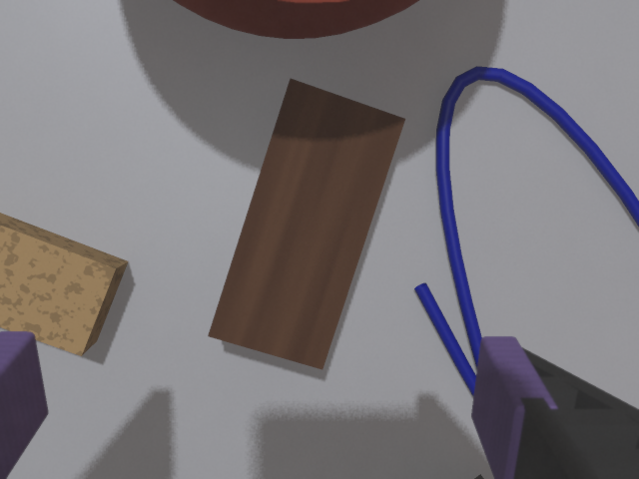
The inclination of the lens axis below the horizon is 82 deg.
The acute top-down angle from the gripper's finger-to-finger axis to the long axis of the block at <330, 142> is 73 deg.
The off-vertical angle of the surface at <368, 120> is 90 deg.
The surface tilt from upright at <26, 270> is 90 deg.
